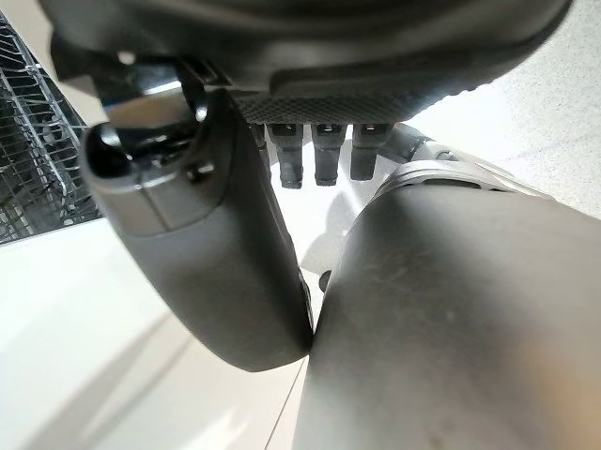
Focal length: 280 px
Input: Quick one: depth of the spot at pixel <509, 100> in cm? Digits only.
Output: 56.8
Input: Going by depth from the camera, is the spot at pixel <536, 150> the nearer one relative to the spot at pixel <344, 111>? (yes/no)
Output: no
Input: Give me the depth of the spot at pixel <596, 291>. Report lengths in cm. Digits only.
Output: 5.0
Input: Could you estimate how far the spot at pixel <446, 269> is from the camera in cm? Digits only.
Output: 6.4
